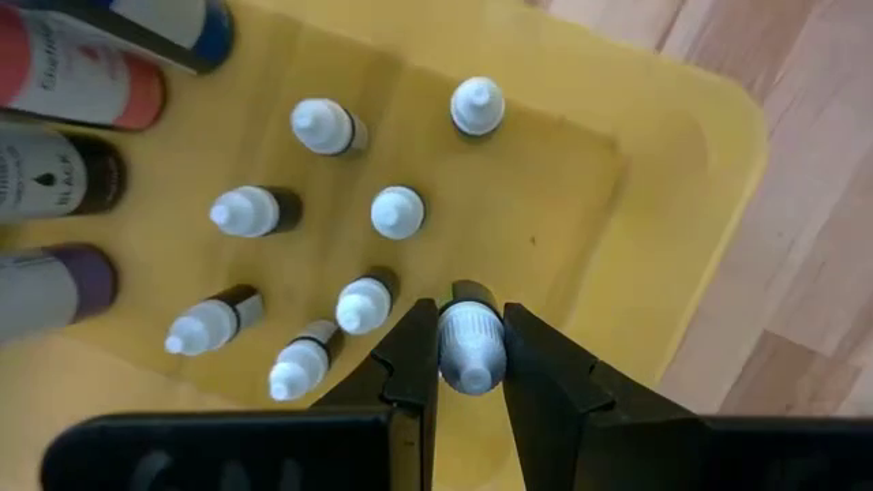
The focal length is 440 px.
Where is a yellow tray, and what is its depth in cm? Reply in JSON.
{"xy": [587, 205], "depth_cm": 17.8}
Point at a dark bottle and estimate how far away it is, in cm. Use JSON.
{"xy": [62, 169], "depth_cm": 15.3}
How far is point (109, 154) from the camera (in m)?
0.178
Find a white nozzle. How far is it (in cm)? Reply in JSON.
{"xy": [398, 205], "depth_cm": 14.1}
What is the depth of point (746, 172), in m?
0.173
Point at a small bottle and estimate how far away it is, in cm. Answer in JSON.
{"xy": [213, 321], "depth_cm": 15.6}
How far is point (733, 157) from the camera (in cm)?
17.2
